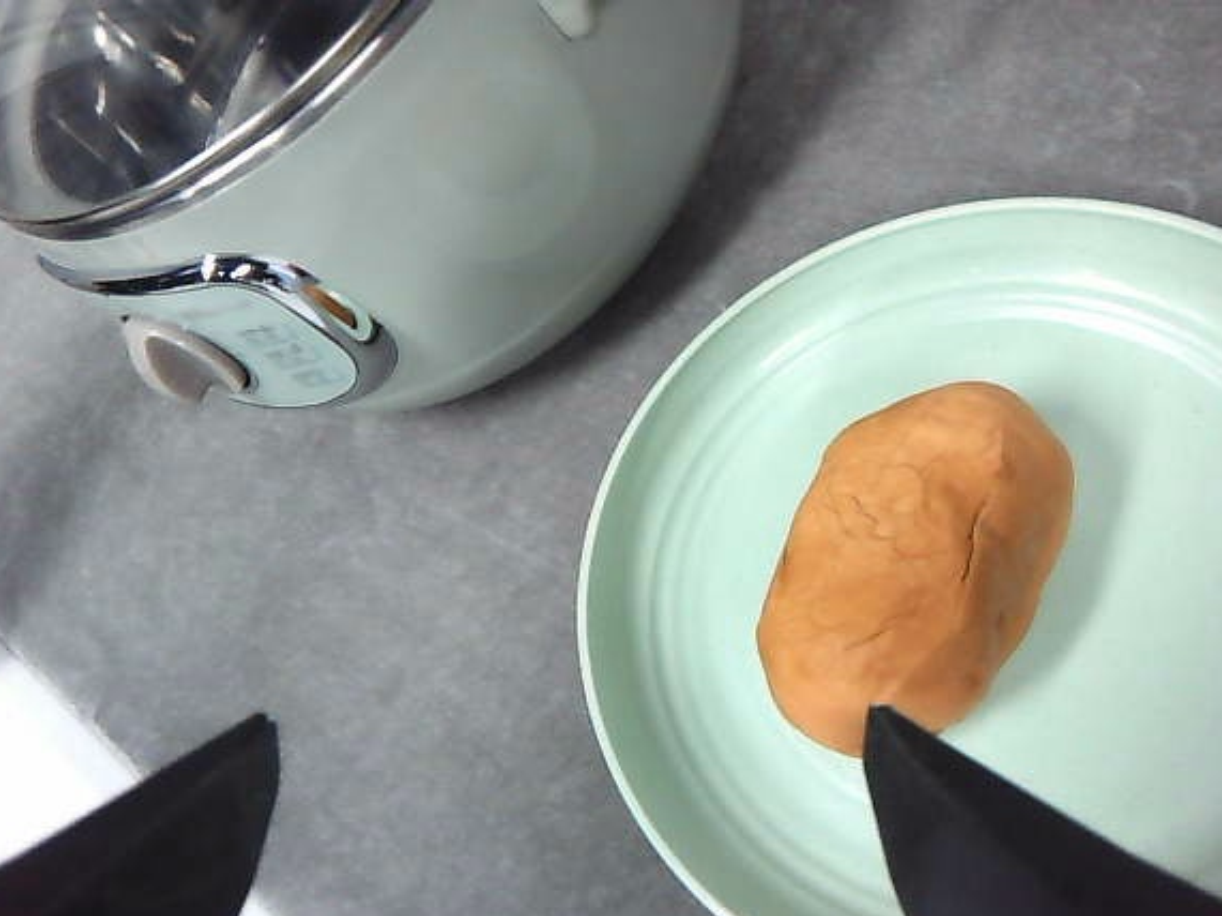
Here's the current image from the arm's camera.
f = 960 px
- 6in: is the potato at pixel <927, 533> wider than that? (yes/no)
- no
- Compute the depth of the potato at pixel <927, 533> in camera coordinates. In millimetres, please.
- 206mm
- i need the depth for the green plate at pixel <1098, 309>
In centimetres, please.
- 25.2cm
